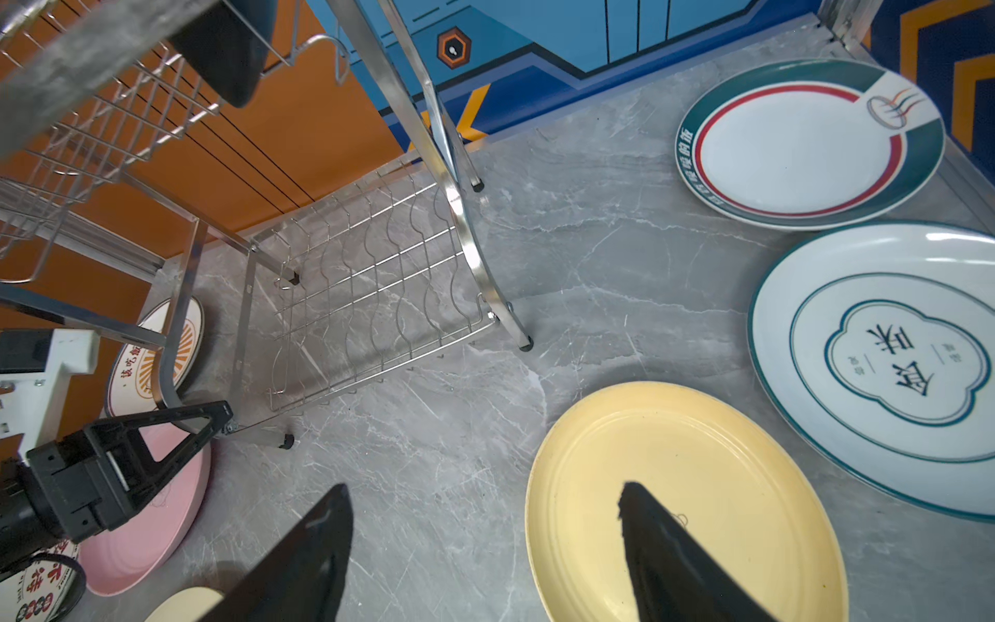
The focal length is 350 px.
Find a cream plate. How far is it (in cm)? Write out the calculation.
Location: (872, 314)
Endpoints: (872, 224), (872, 483)
Size in the image = 483 - 224 = 259 px
Actual size ≈ 18.7 cm
Distance from the camera = focal length × actual size / size in the image = 350 × 18.7 / 259 = 25.3 cm
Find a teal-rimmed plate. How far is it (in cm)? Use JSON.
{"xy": [810, 143], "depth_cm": 34.6}
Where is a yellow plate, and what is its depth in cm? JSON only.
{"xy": [658, 435], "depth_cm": 29.2}
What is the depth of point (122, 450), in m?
0.238
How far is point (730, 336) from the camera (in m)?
0.308
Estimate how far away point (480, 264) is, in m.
0.264
